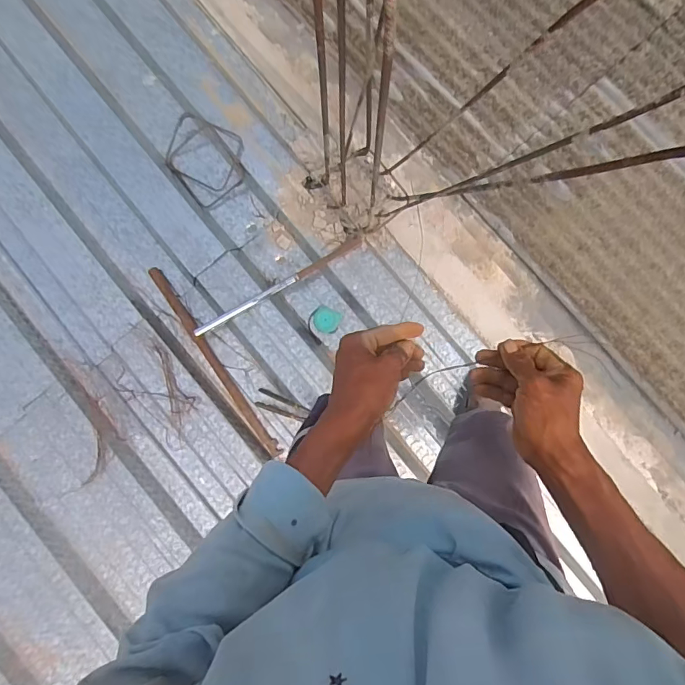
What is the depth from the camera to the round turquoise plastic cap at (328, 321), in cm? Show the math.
Edge pixels: (310, 320), (341, 320)
Real span across the line of sight ~ 9.6 cm
Apparent span = 341 - 310 = 31 px
Focal length ~ 460 px
Distance from the camera = focal length * real span / apparent span = 460 * 9.6 / 31 = 142.5 cm
